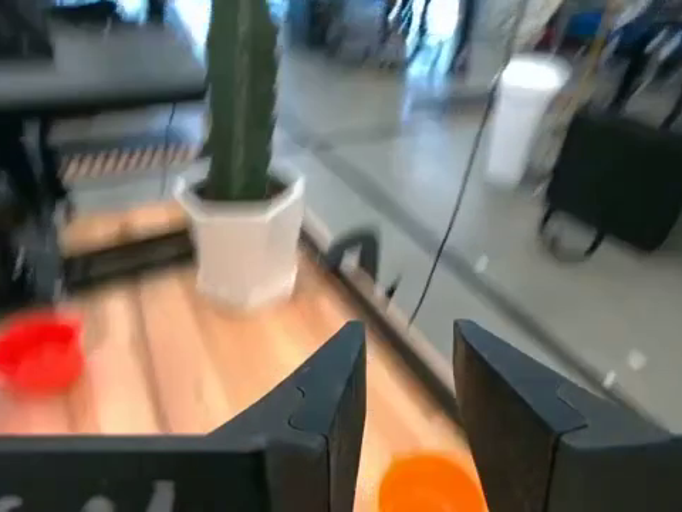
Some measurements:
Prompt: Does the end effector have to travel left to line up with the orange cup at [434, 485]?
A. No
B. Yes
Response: A

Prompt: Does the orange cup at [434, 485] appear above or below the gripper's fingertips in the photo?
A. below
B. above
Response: A

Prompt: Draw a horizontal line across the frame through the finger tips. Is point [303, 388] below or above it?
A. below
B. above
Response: A

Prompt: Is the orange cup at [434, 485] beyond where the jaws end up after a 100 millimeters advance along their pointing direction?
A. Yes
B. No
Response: A

